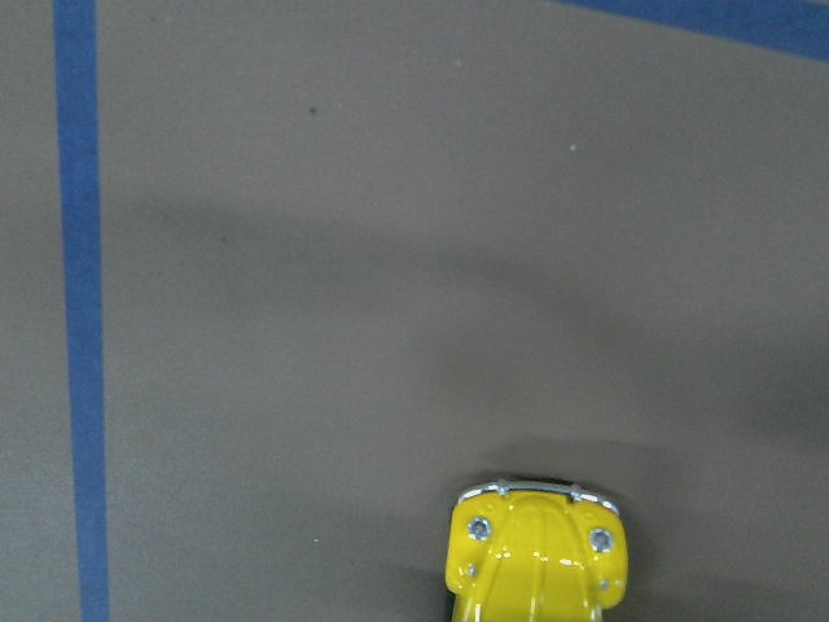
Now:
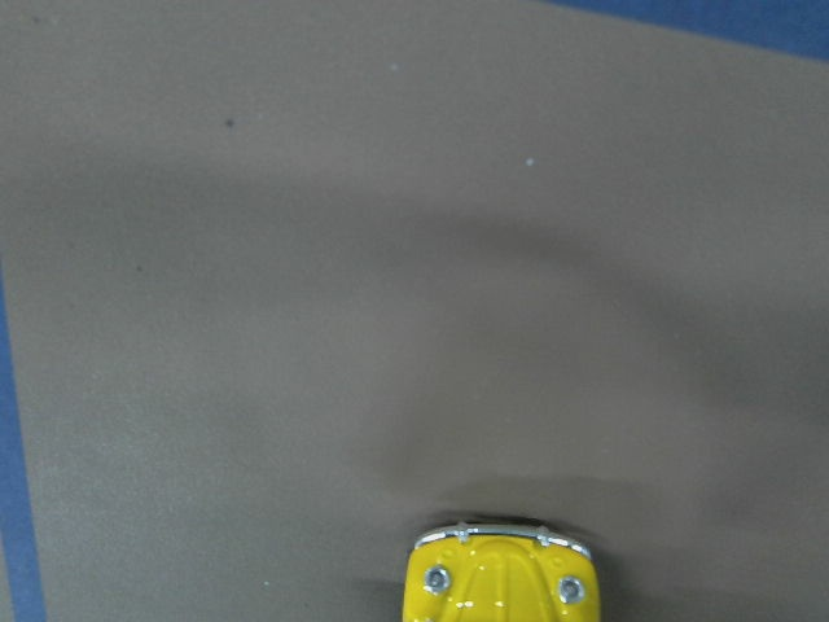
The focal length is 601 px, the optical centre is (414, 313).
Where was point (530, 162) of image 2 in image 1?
[572, 147]
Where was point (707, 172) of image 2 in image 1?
[728, 158]
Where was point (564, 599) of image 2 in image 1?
[595, 548]
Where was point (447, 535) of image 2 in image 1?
[488, 490]
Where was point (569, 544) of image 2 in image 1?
[599, 501]
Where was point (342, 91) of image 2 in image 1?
[412, 84]
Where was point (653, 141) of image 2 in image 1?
[680, 130]
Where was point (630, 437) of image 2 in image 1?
[656, 402]
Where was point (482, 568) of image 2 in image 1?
[520, 520]
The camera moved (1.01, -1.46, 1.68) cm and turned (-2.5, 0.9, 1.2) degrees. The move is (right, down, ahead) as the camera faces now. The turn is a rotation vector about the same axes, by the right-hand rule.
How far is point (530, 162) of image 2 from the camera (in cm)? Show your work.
In image 1: (572, 147)
Lens distortion: small
With the camera's turn undone = (572, 147) rotated by (2.5, -0.9, -1.2) degrees = (560, 116)
Disparity in y = 116 - 162 = -46 px
Pixels from centre = 116 - 313 = -197 px
Depth = (focal length · move down - pixels from centre · move ahead) / disparity = (601 · (-1.46) - (-197) · 1.68) / (-46) = (-877.46 - (-330.96)) / (-46) = -546.5 / (-46) = 11.9 cm
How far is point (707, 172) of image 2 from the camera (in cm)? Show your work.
In image 1: (728, 158)
Lens distortion: small
With the camera's turn undone = (728, 158) rotated by (2.5, -0.9, -1.2) degrees = (716, 125)
Disparity in y = 125 - 172 = -47 px
Pixels from centre = 125 - 313 = -188 px
Depth = (focal length · move down - pixels from centre · move ahead) / disparity = (601 · (-1.46) - (-188) · 1.68) / (-47) = (-877.46 - (-315.84)) / (-47) = -561.62 / (-47) = 11.9 cm
